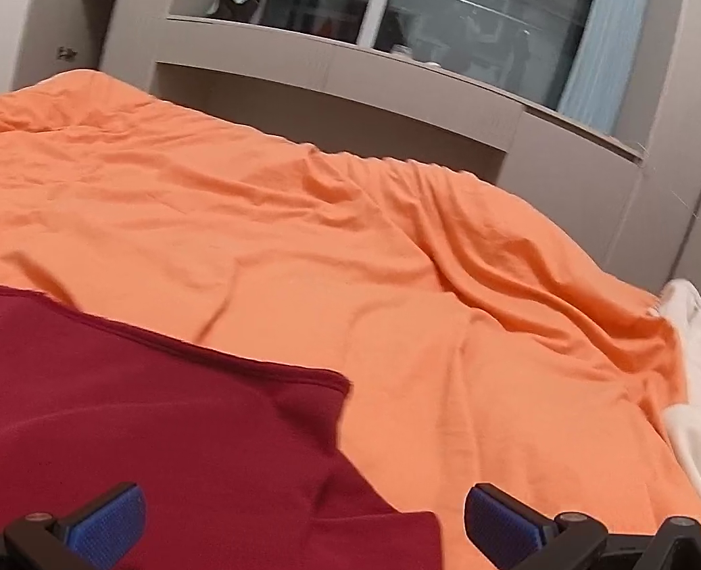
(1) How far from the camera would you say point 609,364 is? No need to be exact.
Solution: 60 centimeters
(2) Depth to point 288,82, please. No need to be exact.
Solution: 168 centimeters
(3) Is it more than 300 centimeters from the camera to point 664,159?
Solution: no
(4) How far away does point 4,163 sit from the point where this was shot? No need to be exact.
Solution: 70 centimeters
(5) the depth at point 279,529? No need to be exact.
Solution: 21 centimeters
